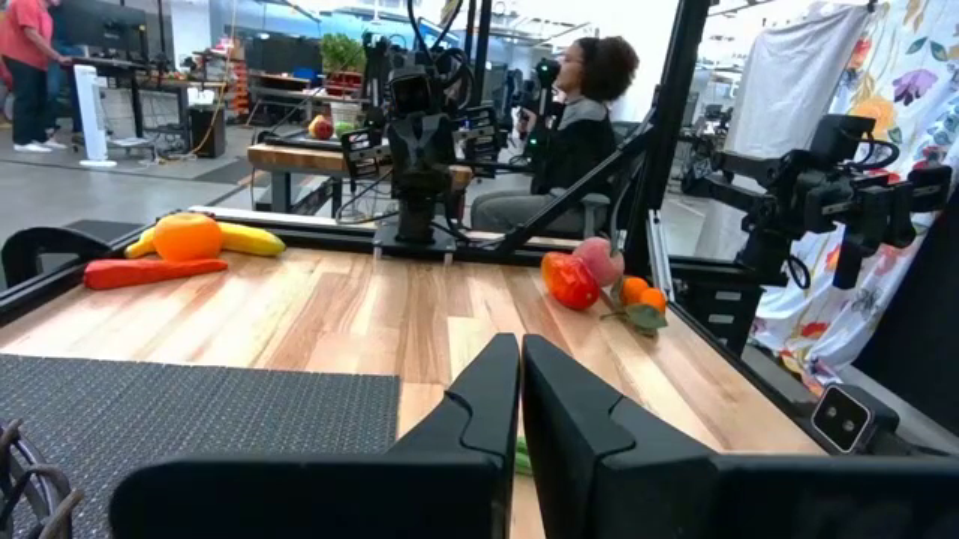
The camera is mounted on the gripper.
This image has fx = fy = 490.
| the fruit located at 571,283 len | 0.08 m. |
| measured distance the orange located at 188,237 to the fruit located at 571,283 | 0.48 m. |
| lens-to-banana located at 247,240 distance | 0.66 m. |
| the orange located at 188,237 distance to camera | 0.60 m. |
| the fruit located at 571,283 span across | 0.05 m. |
